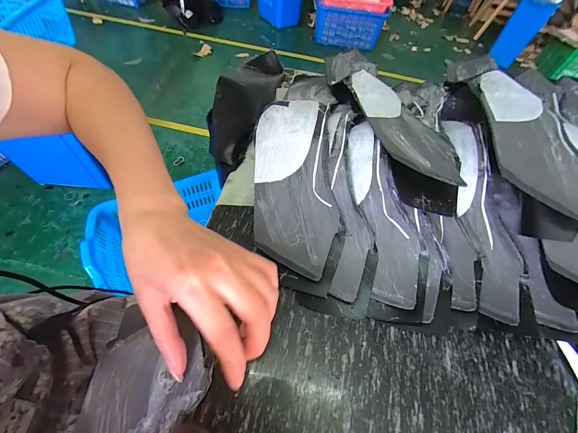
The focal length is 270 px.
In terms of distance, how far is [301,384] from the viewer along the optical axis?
199 mm

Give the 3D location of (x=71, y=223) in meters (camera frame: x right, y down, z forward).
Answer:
(-0.935, 0.031, 1.153)

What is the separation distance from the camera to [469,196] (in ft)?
0.862

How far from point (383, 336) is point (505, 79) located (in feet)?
0.924

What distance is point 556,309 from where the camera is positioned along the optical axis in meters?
0.221

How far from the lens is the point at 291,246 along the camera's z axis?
0.245 meters

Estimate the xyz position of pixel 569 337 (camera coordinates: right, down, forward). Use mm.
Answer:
(219, 94, 209)

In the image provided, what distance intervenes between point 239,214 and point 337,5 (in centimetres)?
190.7

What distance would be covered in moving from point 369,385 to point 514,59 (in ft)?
8.601

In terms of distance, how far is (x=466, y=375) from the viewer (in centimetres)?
20.7

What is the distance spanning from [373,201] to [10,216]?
5.227 ft

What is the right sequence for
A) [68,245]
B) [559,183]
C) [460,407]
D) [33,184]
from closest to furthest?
[460,407], [559,183], [68,245], [33,184]

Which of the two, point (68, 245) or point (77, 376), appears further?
point (68, 245)

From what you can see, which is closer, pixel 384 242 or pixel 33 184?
pixel 384 242

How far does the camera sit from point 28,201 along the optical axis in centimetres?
121.4

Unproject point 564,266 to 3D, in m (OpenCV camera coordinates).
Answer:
(0.226, 0.041, 0.220)

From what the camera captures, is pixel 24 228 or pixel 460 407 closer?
pixel 460 407

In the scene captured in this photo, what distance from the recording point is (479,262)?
0.243 metres

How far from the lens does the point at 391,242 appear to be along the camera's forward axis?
0.812 feet

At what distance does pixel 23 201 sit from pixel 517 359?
1.717 metres

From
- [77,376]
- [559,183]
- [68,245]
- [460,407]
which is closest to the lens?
[460,407]

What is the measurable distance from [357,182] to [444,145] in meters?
0.093

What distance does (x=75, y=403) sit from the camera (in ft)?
0.925
